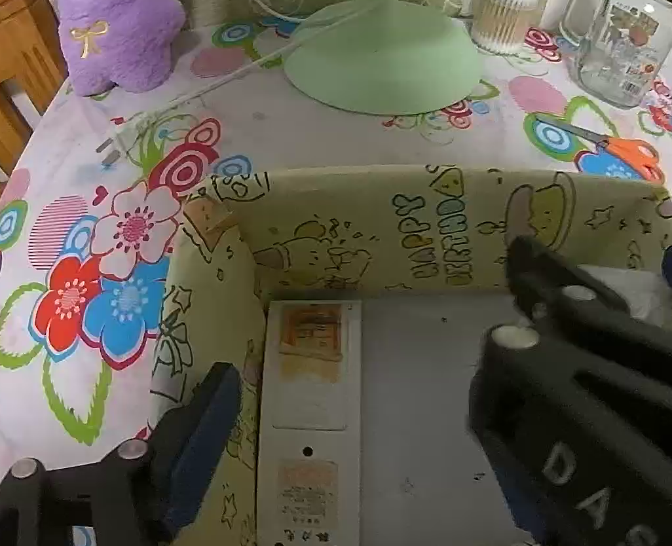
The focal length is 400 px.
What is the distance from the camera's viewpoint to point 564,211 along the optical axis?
0.141m

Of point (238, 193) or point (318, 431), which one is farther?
point (318, 431)

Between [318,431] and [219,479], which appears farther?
[318,431]

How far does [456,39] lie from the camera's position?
0.300m

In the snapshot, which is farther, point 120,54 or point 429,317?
point 120,54

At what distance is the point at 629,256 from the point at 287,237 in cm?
15.3

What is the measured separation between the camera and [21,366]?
202mm

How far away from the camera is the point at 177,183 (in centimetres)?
26.0

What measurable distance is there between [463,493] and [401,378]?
2.57 inches

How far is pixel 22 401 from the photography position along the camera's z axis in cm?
19.1

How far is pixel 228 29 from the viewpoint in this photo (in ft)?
1.158

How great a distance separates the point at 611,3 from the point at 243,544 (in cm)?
43.1

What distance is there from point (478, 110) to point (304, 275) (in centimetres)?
20.6

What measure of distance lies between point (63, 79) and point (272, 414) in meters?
0.450

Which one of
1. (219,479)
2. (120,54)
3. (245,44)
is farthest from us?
(245,44)

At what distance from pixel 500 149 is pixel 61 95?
0.435 m

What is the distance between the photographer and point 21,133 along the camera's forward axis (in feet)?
1.413

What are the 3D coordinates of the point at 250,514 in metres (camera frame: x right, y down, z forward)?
(-0.035, 0.098, 0.139)

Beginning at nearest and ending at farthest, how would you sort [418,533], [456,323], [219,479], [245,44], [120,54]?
[219,479] < [418,533] < [456,323] < [120,54] < [245,44]

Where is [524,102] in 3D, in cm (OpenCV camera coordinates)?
(15.7, -14.3, 28.8)

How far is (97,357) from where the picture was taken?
0.674ft

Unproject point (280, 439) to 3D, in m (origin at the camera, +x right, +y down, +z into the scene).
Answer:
(-0.024, 0.071, 0.160)

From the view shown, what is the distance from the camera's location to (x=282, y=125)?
28.0 cm
